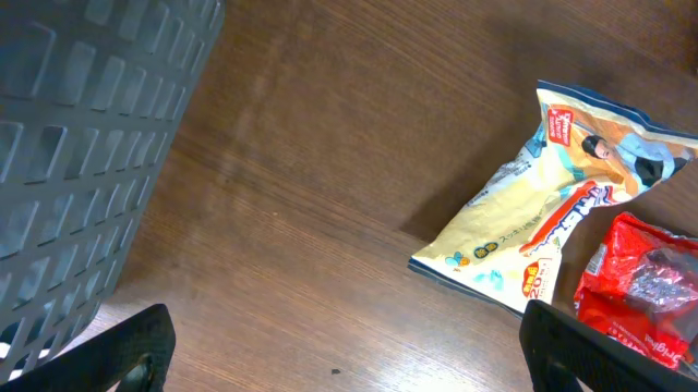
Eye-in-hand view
[request] If the grey basket located at column 76, row 143 gets towed away from the middle of the image, which side goes first, right or left?
A) right
B) left
[reply] B)
[request] If the yellow snack bag located at column 545, row 212 gets towed away from the middle of the image, which side goes first, right or left?
A) left
B) right
[reply] B)
